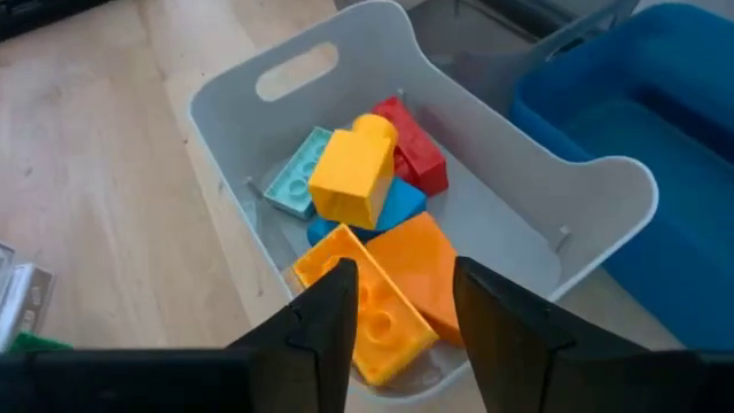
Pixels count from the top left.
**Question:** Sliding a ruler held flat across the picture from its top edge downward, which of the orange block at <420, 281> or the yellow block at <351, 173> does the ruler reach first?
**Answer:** The yellow block.

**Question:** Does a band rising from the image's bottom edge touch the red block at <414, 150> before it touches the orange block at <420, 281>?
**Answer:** No.

